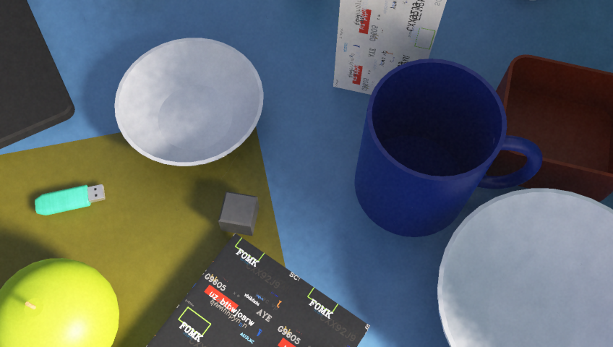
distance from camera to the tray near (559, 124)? approximately 0.520 meters
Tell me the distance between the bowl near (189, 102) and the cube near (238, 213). approximately 0.119 meters
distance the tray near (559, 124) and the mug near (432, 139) approximately 0.109 meters
